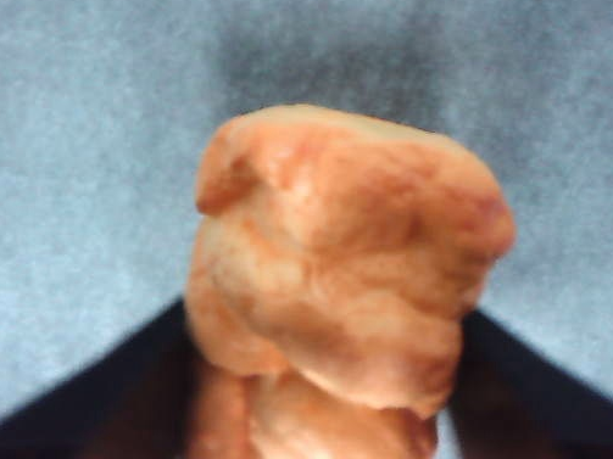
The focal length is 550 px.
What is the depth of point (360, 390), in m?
0.07
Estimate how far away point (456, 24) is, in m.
0.12
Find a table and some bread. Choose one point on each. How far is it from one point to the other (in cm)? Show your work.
Table: pixel (40, 118), depth ≈ 13.5 cm
Bread: pixel (339, 264), depth ≈ 7.6 cm
Difference across the image ≈ 7.5 cm
Depth difference = 13.5 - 7.6 = 5.9 cm
Total distance = √(difference across the image² + depth difference²) = √(7.5² + 5.9²) = 9.5 cm
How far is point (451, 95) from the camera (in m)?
0.12
